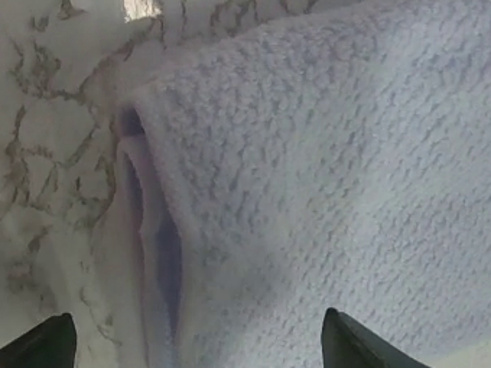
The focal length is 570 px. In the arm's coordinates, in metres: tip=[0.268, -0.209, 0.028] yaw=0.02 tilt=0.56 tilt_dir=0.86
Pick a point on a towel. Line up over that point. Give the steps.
Towel: pixel (422, 160)
Spot straight below the gripper: (195, 326)
Gap right in the image ≈ 0.065 m
Gap up in the image ≈ 0.038 m
Image right, in the arm's axes = (cos(yaw), sin(yaw)) = (cos(0.02), sin(0.02)) = (1.000, 0.020)
Image up, in the arm's axes = (-sin(yaw), cos(yaw)) = (-0.020, 1.000)
Move = gap right × image right + gap up × image up = 0.065 × (1.000, 0.020) + 0.038 × (-0.020, 1.000) = (0.064, 0.039) m
Goal = tip + move = (0.268, -0.209) + (0.064, 0.039) = (0.332, -0.170) m
Length of the move = √(0.064² + 0.039²) = 0.075 m
Lined up before the move (within 0.02 m)? 0.075 ≥ 0.02, so no
